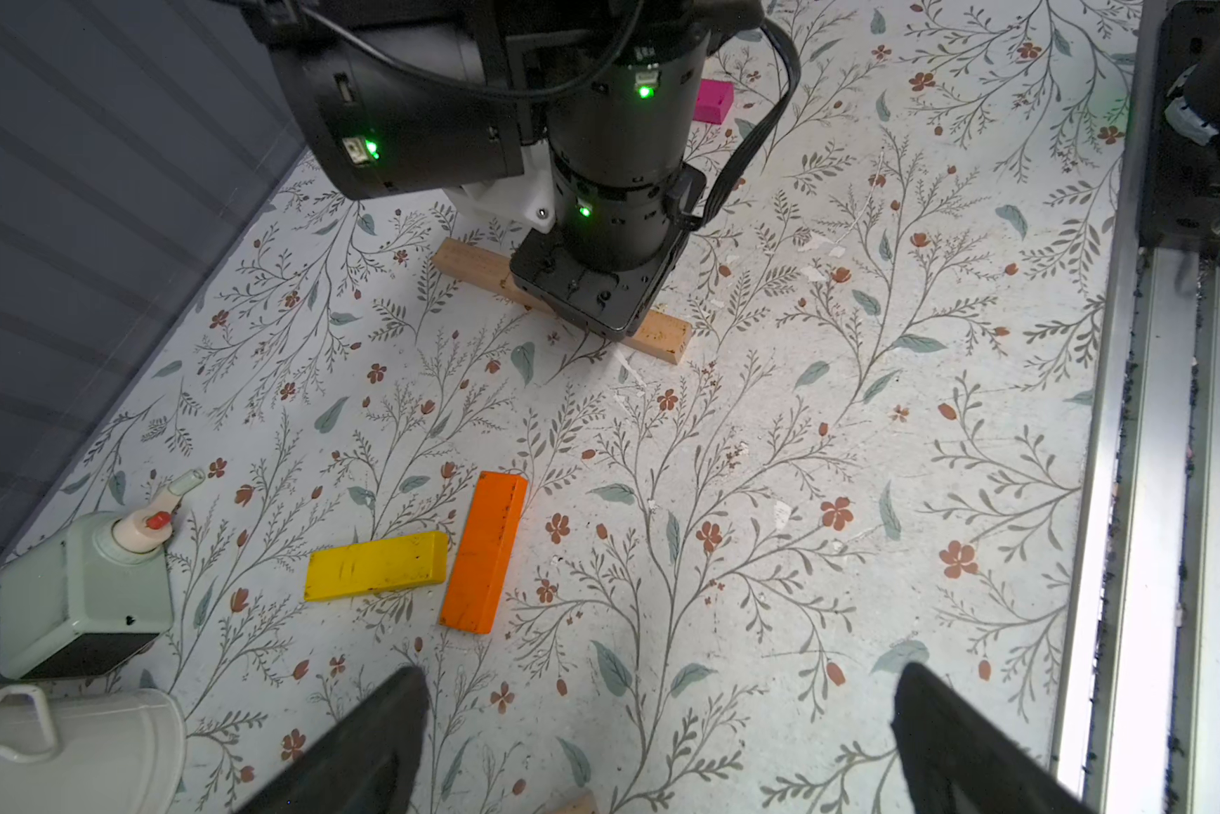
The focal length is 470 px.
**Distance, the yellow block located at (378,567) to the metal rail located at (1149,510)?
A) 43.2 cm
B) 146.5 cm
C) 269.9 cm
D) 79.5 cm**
A) 43.2 cm

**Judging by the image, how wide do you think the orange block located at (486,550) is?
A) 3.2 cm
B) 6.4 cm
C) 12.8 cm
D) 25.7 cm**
A) 3.2 cm

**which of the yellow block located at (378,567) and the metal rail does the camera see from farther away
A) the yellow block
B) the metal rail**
A) the yellow block

